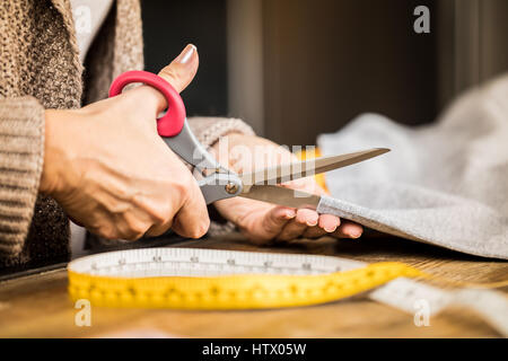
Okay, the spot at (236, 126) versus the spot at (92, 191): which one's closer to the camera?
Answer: The spot at (92, 191)
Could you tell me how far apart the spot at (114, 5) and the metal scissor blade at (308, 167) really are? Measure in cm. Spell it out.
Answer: Twenty-four centimetres
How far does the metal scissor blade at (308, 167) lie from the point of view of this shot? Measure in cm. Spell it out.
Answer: Fifty-three centimetres
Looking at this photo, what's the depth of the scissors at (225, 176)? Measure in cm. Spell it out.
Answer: Fifty-three centimetres
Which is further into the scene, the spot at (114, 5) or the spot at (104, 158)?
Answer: The spot at (114, 5)
